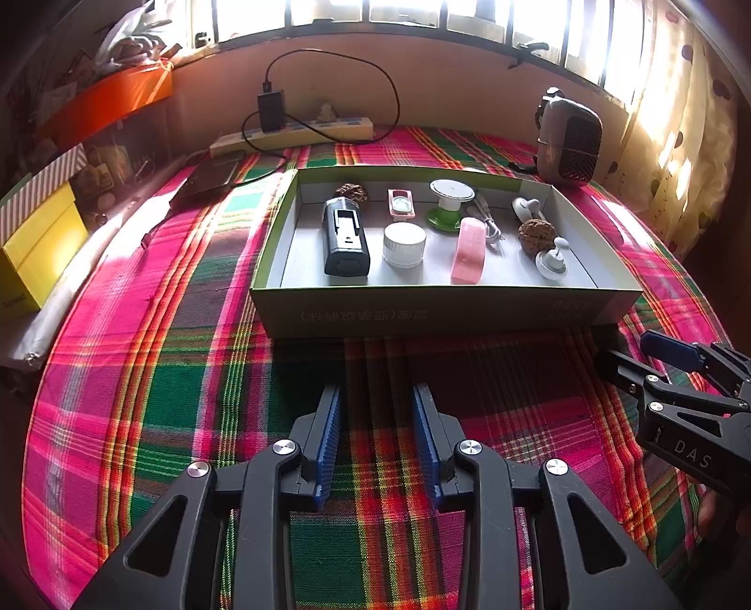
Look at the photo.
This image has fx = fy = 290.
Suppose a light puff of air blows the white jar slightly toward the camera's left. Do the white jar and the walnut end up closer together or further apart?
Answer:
further apart
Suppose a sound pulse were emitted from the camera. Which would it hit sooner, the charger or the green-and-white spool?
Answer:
the green-and-white spool
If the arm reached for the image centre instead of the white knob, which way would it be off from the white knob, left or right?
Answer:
left
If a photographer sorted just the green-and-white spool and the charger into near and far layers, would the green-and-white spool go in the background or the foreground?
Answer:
the foreground
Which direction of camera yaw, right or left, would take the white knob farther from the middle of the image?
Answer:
left
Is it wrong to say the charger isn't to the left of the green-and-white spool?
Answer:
yes
